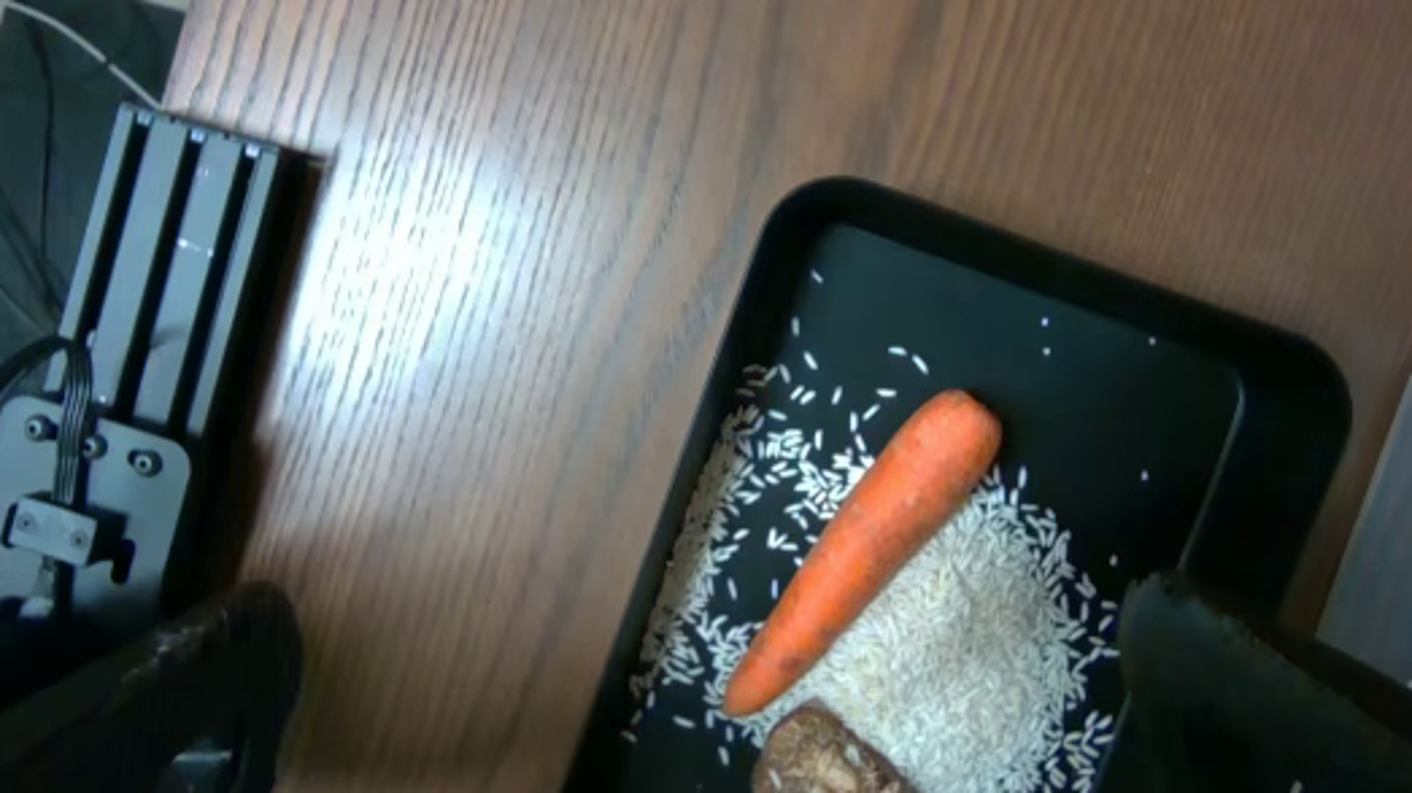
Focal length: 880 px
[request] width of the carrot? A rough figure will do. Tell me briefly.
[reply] Measured across, the carrot comes to 1 inch.
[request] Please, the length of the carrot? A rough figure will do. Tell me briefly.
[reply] The length of the carrot is about 5 inches.
